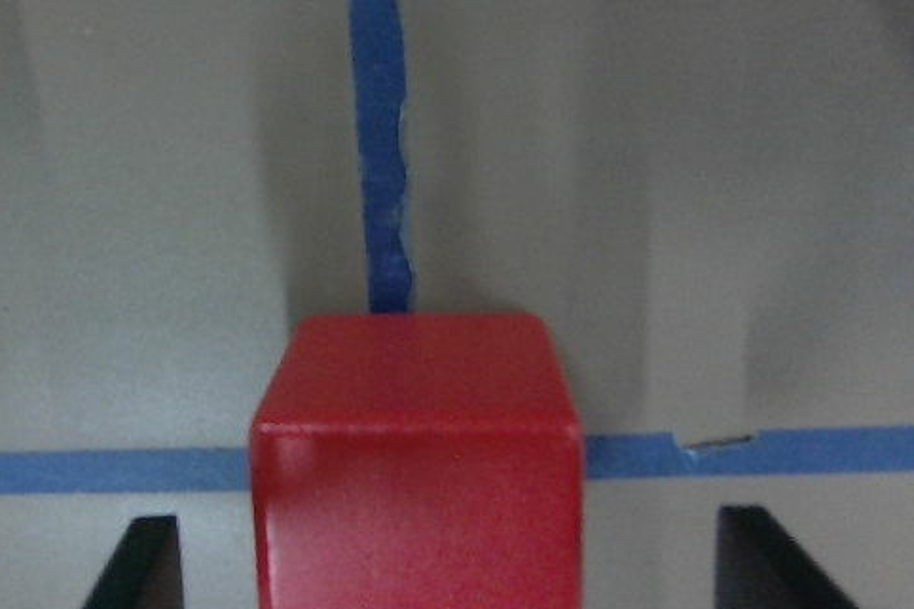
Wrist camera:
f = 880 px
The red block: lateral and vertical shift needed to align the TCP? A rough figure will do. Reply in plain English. Needs 1cm left and 2cm up to point at the red block.
